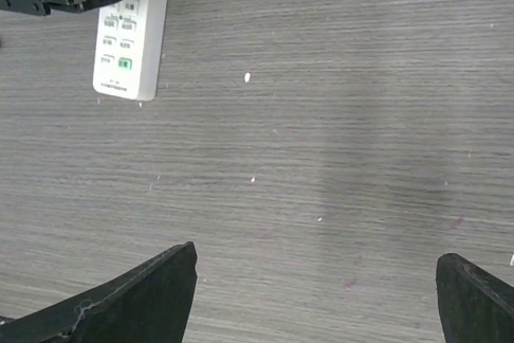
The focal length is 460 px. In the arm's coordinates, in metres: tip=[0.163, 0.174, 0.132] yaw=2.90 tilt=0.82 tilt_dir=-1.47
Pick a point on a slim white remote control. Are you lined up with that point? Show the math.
Slim white remote control: pixel (131, 18)
Where the gripper would land, going straight down: (389, 215)
Error right in the picture ~ -0.154 m
Error up in the picture ~ 0.116 m
Picture right, in the arm's axes = (cos(yaw), sin(yaw)) = (cos(2.90), sin(2.90)) = (-0.971, 0.239)
Picture up, in the arm's axes = (-sin(yaw), cos(yaw)) = (-0.239, -0.971)
Move = error right * picture right + error up * picture up = -0.154 * (-0.971, 0.239) + 0.116 * (-0.239, -0.971) = (0.122, -0.149) m
Goal = tip + move = (0.163, 0.174) + (0.122, -0.149) = (0.285, 0.025) m
Distance to move = sqrt(0.122**2 + (-0.149)**2) = 0.193 m
Lined up (within 0.02 m)? 0.193 >= 0.02, so no
